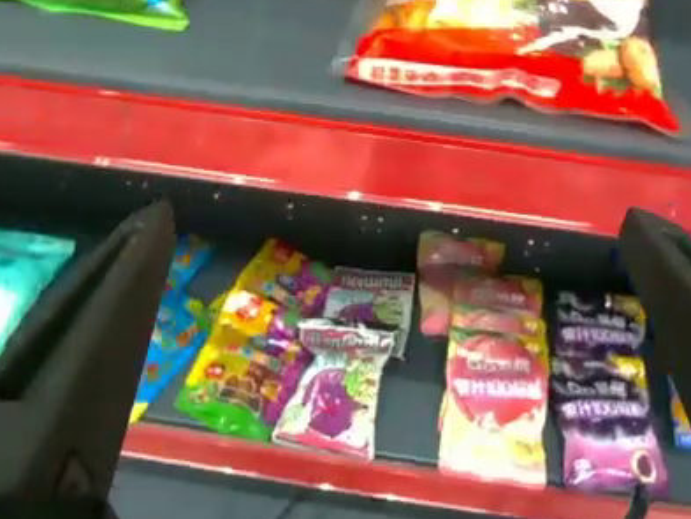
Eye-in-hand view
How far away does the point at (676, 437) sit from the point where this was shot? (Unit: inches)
24.2 in
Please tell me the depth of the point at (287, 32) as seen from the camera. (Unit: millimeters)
348 mm
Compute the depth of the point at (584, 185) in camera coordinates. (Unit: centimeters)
29.0 cm
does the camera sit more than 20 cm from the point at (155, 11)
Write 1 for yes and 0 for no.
1
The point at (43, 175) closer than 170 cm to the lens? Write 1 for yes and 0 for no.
1
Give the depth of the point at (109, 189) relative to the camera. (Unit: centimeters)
75.3 cm
